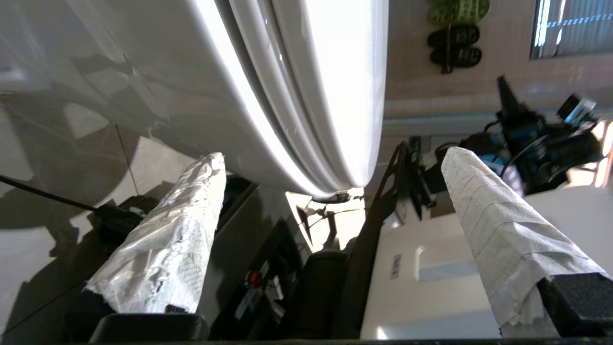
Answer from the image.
Q1. Find the distance between the point at (473,44) and the camera.
1: 8.30 m
2: 1.43 m
3: 4.61 m
4: 2.56 m
A1. 2

Q2. Is distance camera to the point at (426,297) smaller than 0.2 m?
1: Yes
2: No
A2. 2

Q3. How far into the scene is the point at (402,38), counting from the camera?
1: 0.91 m
2: 1.53 m
3: 2.57 m
A3. 2

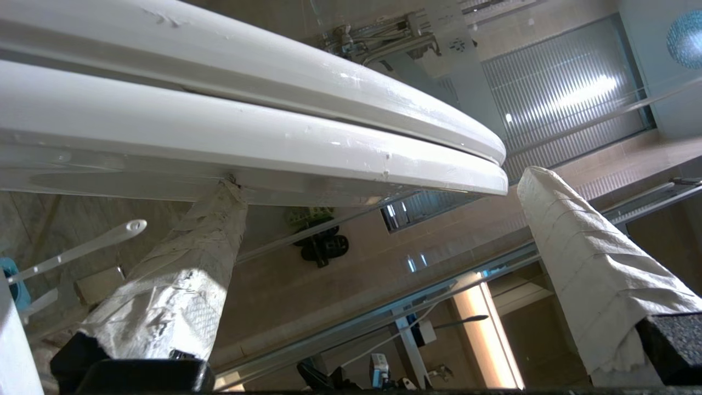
Q4. Find the distance between the point at (267,264) and the camera.
1: 0.79 m
2: 7.45 m
3: 1.67 m
4: 3.52 m
A4. 3

Q5. Is distance camera to the point at (338,278) smaller than 1 m?
1: No
2: Yes
A5. 1

Q6. How far into the scene is the point at (300,278), counting from the camera?
1: 1.67 m
2: 0.35 m
3: 0.59 m
4: 1.00 m
A6. 1

